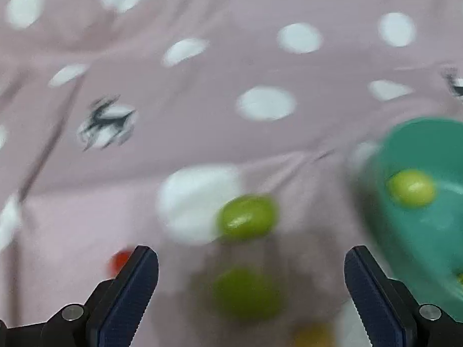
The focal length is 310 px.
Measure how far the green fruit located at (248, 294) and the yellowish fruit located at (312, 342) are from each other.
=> The distance from the green fruit located at (248, 294) to the yellowish fruit located at (312, 342) is 5.3 centimeters.
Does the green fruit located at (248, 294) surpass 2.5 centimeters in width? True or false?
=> true
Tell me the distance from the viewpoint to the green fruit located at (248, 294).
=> Looking through the camera, the green fruit located at (248, 294) is about 18.8 centimeters away.
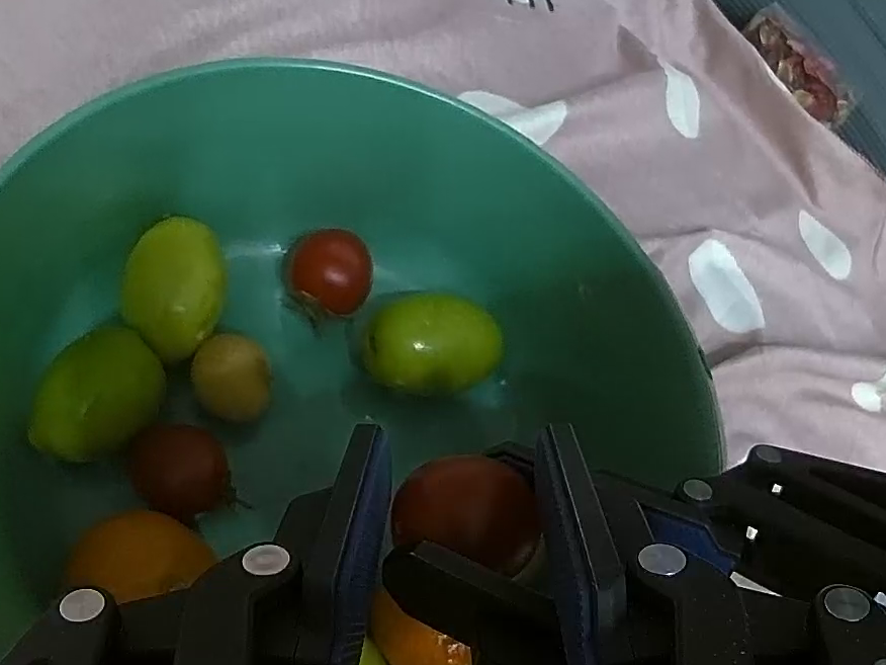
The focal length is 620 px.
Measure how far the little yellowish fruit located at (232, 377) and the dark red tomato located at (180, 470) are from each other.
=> The distance from the little yellowish fruit located at (232, 377) to the dark red tomato located at (180, 470) is 3.3 centimeters.
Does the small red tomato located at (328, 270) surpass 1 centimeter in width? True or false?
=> true
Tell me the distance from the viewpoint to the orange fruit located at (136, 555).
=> Looking through the camera, the orange fruit located at (136, 555) is about 12.2 centimeters away.
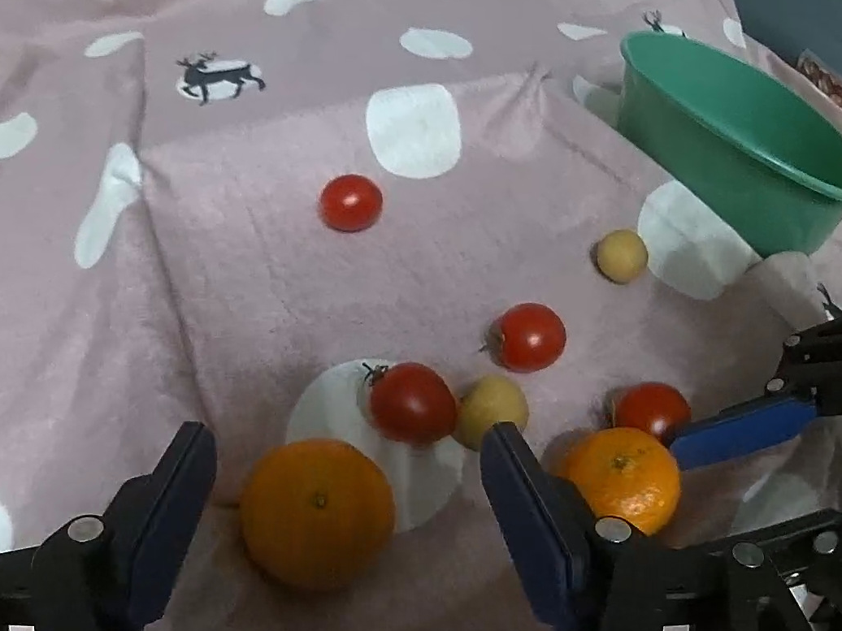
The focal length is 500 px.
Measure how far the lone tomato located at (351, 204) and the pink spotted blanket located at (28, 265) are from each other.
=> The distance from the lone tomato to the pink spotted blanket is 17.8 centimeters.
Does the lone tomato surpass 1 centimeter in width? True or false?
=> true
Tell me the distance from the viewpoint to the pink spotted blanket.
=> Looking through the camera, the pink spotted blanket is about 23.3 centimeters away.
